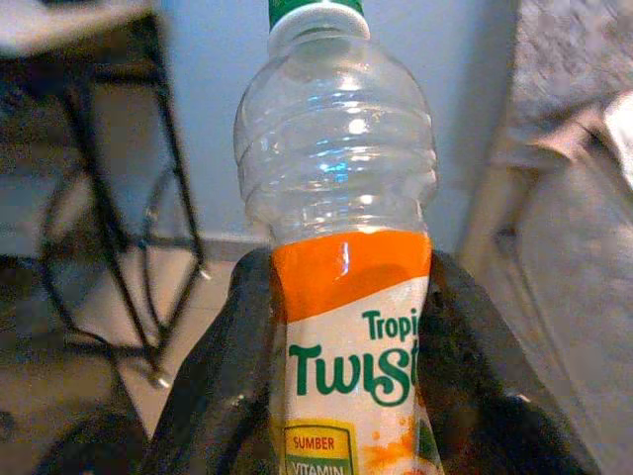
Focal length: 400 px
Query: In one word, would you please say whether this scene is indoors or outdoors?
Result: Indoors
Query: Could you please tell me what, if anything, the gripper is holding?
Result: A clear plastic Tropicana Twister bottle
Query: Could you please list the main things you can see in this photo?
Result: Plastic bottle, gripper jaws, dark metal legs, grey fabric
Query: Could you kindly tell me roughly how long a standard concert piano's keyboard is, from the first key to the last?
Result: A standard 88-key piano keyboard is roughly 1.2 metres long.
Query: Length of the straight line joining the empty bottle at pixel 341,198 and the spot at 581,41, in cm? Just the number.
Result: 68.6
